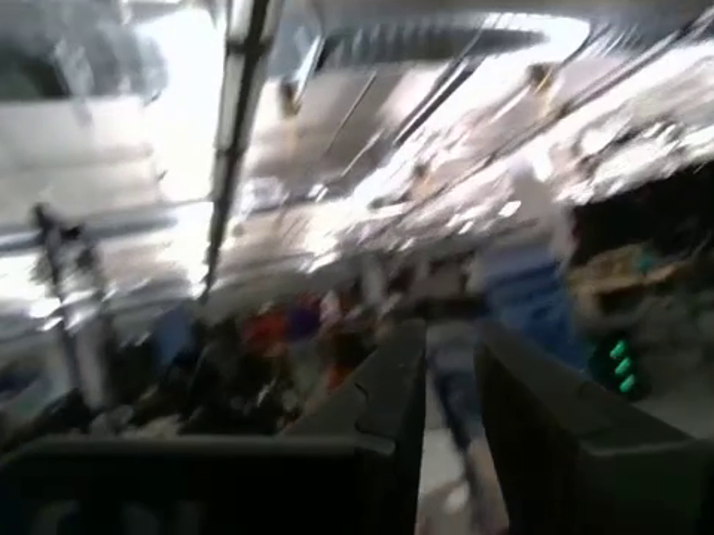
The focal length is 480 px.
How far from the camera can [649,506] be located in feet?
0.14

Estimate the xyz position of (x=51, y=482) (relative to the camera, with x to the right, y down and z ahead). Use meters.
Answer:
(-0.021, 0.015, 0.036)

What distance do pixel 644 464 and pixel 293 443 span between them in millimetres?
36

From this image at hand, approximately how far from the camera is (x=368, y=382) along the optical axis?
73 mm

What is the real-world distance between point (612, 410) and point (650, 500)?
20 millimetres

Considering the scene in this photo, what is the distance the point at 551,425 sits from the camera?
0.07m

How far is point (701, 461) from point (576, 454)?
0.02 meters

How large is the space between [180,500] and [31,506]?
0.035 ft

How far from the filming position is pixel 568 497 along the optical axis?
0.06m

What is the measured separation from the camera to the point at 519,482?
0.255 feet

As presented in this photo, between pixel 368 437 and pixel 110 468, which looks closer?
pixel 110 468

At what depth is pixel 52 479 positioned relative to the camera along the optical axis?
0.04 meters

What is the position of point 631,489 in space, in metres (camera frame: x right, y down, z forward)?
(0.028, 0.023, 0.047)

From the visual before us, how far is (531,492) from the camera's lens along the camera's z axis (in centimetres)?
7.3

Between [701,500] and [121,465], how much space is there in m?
0.04

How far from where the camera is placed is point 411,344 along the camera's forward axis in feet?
0.29

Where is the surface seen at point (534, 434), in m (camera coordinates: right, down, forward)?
(0.027, 0.025, 0.071)

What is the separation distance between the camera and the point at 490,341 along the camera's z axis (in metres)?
0.09
